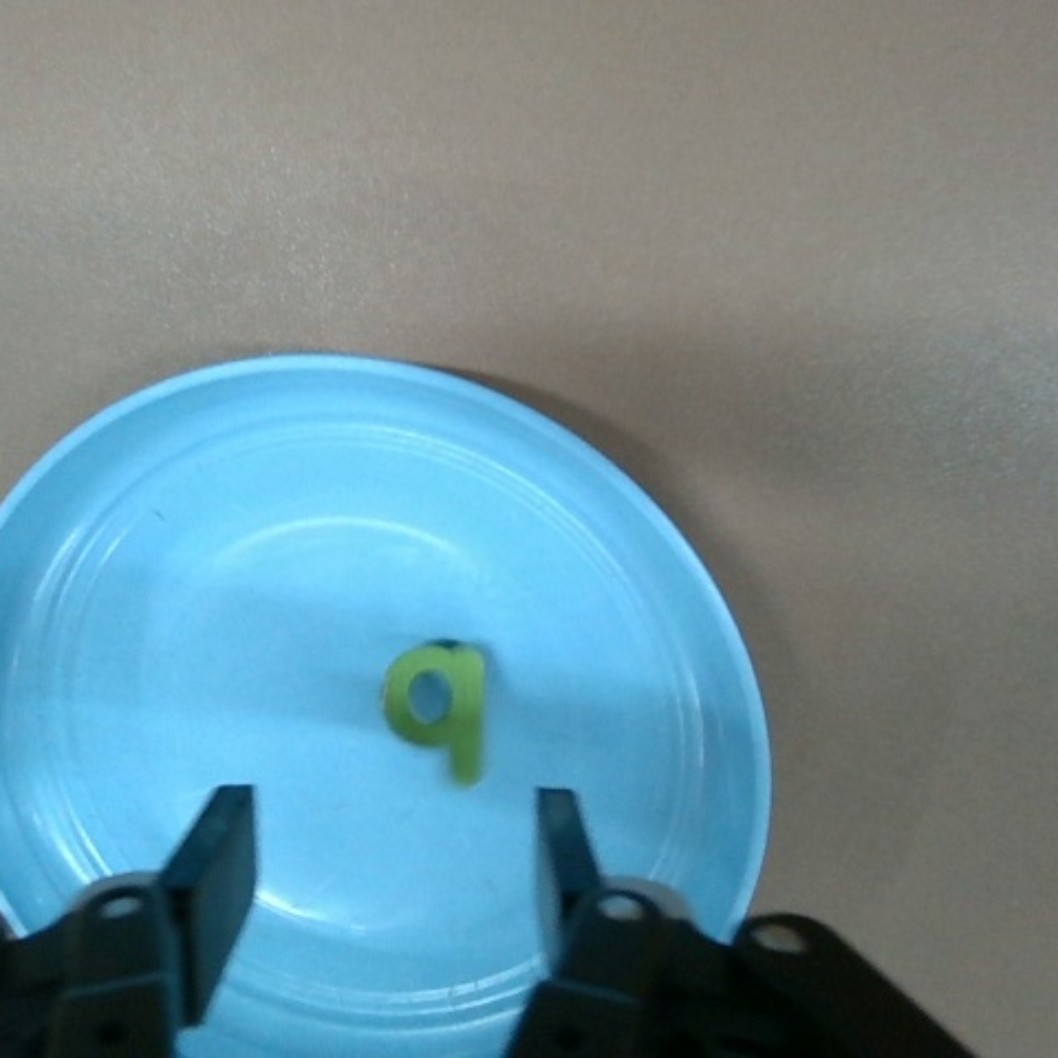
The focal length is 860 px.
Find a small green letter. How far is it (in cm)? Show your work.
Pixel: (450, 726)
Edges: (384, 713), (481, 713)
Span in pixels = 481 - 384 = 97 px
True span ~ 2.4 cm
Distance = focal length * true span / span in pixels = 860 * 2.4 / 97 = 21.3 cm
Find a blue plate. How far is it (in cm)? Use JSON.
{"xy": [190, 600], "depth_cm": 21.4}
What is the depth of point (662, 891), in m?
0.121
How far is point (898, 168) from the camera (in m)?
0.178
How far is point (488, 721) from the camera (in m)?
0.211
